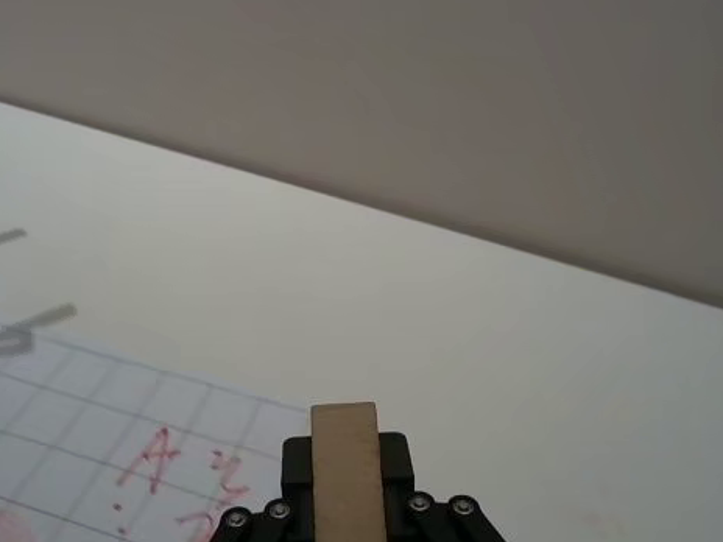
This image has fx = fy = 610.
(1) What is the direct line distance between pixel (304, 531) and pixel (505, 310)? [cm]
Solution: They're about 24.5 centimeters apart.
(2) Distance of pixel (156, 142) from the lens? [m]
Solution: Somewhere near 0.460 meters.
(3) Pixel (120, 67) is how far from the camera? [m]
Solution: That's 0.437 meters.
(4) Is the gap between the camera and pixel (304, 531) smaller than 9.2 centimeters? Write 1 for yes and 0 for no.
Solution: 0
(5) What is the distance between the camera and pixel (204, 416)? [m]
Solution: Around 0.280 meters.
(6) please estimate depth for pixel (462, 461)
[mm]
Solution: Pixel (462, 461) sits about 281 millimeters away.
